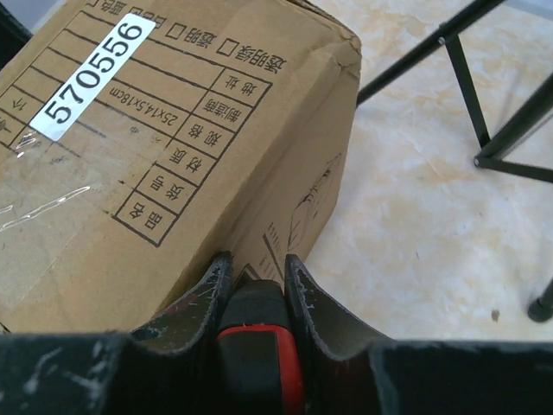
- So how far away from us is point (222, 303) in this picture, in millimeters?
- 98 mm
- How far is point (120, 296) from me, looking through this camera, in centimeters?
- 12.4 cm
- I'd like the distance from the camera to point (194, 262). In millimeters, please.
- 127 mm
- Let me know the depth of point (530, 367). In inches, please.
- 1.3 in
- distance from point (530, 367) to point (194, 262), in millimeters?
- 107 mm
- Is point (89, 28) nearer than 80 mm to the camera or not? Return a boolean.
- False
